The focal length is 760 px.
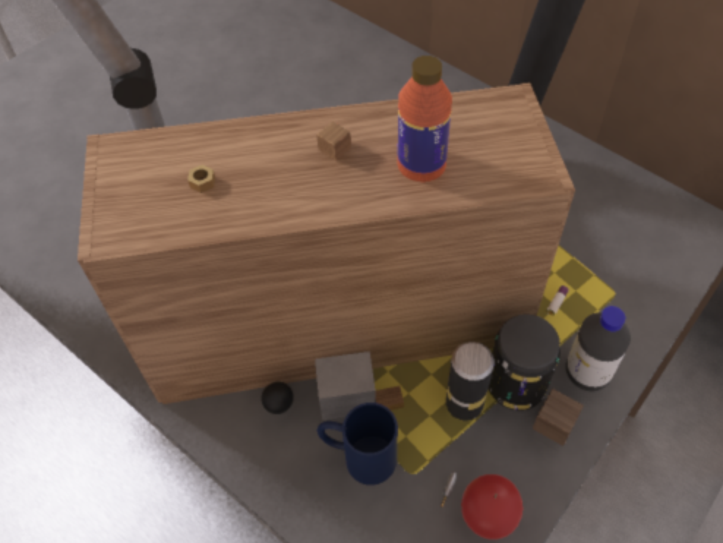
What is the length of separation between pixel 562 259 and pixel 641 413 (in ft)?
2.843

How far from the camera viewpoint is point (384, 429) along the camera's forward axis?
39.70 inches

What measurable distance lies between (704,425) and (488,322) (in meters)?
1.099

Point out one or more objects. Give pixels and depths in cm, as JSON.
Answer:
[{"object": "mug", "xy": [368, 436], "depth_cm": 104.0}, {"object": "ball", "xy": [277, 397], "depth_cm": 103.6}, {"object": "bottle", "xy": [597, 349], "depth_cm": 98.1}, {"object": "cube", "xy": [558, 417], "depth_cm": 100.1}]

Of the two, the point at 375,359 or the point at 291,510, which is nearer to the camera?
the point at 291,510

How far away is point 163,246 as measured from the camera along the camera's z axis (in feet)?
2.630

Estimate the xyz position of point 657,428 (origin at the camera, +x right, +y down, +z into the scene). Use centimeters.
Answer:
(73.0, 38.5, 185.5)

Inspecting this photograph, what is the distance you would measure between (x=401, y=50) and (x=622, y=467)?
1103 mm

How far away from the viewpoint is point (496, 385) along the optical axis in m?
1.028

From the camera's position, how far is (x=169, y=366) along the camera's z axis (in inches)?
39.27

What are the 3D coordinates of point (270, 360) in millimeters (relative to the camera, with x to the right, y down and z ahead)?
(-119, 117, 1029)

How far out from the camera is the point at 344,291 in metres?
0.919

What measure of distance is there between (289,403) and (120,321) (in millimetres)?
262

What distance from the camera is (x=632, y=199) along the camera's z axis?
125.7cm

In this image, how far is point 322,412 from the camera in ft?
3.401

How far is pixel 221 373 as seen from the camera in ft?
3.402
